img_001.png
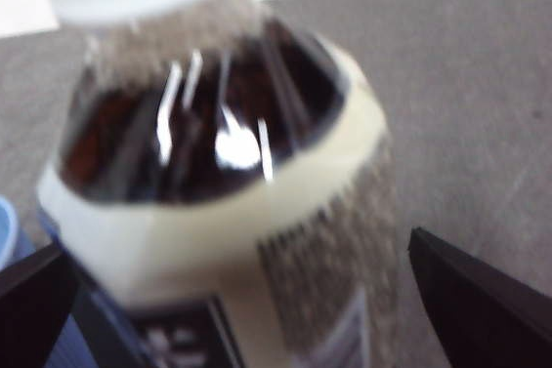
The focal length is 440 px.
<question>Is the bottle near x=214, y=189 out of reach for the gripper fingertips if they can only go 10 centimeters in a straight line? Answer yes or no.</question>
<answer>No.</answer>
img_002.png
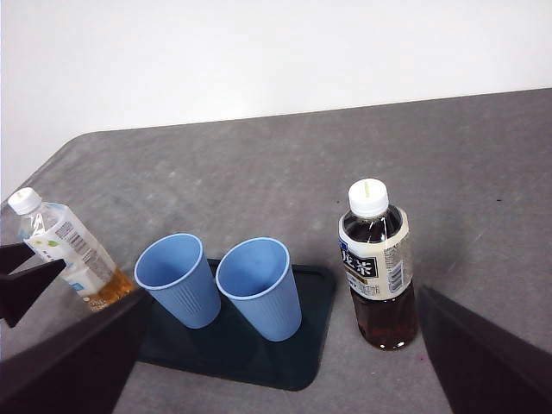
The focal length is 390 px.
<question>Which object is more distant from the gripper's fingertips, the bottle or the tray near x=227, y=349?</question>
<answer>The tray.</answer>
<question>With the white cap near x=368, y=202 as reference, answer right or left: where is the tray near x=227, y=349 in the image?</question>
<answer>Left.</answer>
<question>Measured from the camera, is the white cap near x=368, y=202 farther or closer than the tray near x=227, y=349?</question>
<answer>Closer.</answer>
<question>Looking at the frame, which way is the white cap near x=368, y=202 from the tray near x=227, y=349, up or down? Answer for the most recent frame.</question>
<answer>Up.</answer>
